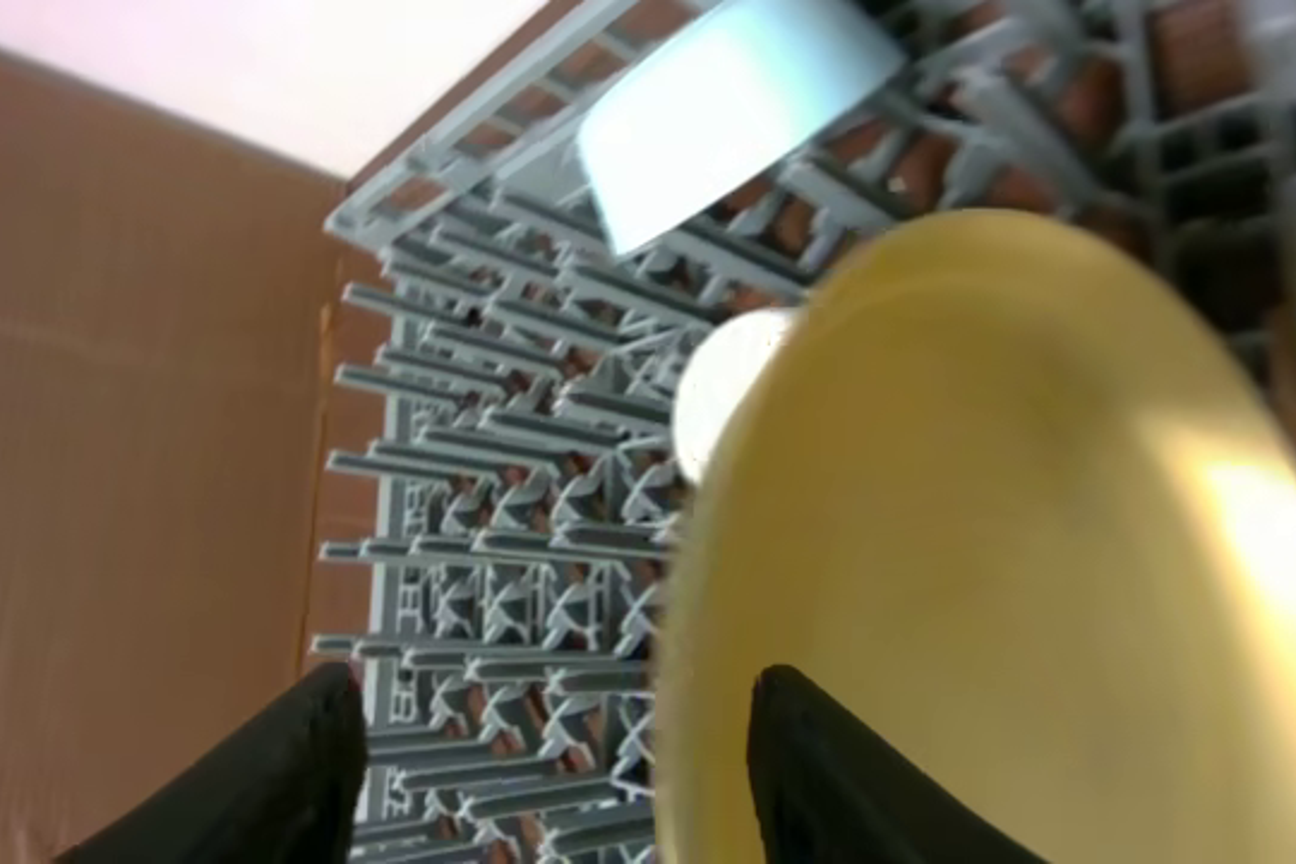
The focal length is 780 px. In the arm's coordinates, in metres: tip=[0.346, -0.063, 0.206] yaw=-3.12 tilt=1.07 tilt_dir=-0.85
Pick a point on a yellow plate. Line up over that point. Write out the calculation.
Yellow plate: at (997, 538)
Going straight down, the gripper lands at: (685, 701)
Error right in the picture: about 0.016 m
Error up in the picture: about 0.031 m
Picture right, in the arm's axes = (cos(yaw), sin(yaw)) = (cos(-3.12), sin(-3.12)) = (-1.000, -0.022)
Picture up, in the arm's axes = (-sin(yaw), cos(yaw)) = (0.022, -1.000)
Move = error right * picture right + error up * picture up = 0.016 * (-1.000, -0.022) + 0.031 * (0.022, -1.000) = (-0.015, -0.031) m
New position = tip + move = (0.346, -0.063) + (-0.015, -0.031) = (0.331, -0.094) m
Distance to move = sqrt((-0.015)^2 + (-0.031)^2) = 0.034 m
Lined up to begin with (within 0.02 m)? 0.034 >= 0.02, so no
